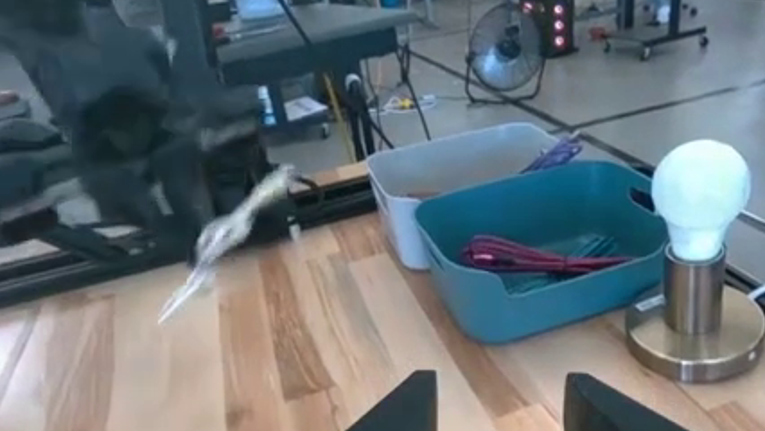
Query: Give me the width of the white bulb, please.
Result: 2.1 inches
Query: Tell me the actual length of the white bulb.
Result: 3.0 inches
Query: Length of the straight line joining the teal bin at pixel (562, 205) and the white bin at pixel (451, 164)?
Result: 6.1 inches
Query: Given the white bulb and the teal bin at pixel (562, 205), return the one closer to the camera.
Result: the white bulb
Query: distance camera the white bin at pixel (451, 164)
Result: 25.8 inches
